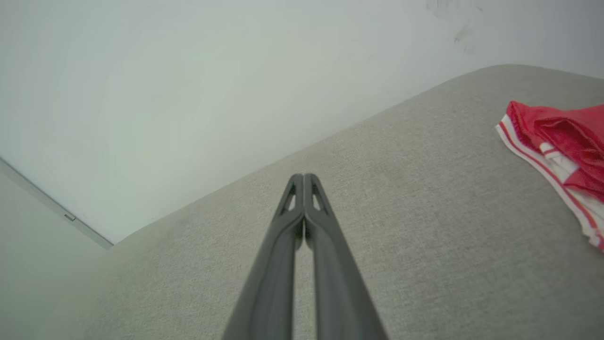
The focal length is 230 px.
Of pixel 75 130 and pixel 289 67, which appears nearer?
pixel 289 67

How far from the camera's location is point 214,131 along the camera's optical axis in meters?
0.66

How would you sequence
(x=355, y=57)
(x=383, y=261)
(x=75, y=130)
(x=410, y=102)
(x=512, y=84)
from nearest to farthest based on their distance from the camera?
(x=383, y=261), (x=512, y=84), (x=410, y=102), (x=355, y=57), (x=75, y=130)

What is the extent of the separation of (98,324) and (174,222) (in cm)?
21.3

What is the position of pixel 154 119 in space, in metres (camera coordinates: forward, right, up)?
(0.654, -0.417, 0.141)

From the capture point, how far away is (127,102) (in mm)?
632

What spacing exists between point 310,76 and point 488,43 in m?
0.43

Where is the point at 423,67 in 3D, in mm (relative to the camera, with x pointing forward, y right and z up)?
(566, 304, 250)

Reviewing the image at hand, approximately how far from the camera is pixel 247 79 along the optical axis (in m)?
0.59

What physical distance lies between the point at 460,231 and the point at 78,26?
0.87 meters

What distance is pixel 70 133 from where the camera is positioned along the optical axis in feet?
2.25

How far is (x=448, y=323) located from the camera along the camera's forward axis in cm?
15.0

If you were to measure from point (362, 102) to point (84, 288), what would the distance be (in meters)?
0.78

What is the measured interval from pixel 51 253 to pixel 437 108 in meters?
1.33

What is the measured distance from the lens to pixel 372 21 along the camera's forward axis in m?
0.52

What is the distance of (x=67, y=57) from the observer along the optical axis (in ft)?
1.89

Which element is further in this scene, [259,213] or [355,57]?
[355,57]

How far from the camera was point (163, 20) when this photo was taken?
53.4 centimetres

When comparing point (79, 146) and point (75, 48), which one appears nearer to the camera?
point (75, 48)

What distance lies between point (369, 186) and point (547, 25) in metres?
0.66

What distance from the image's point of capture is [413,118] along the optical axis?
1.176 ft

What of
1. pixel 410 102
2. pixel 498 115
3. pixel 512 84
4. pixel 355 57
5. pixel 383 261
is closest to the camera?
pixel 383 261

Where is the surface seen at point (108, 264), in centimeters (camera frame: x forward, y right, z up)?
(52.3, -44.8, -22.3)
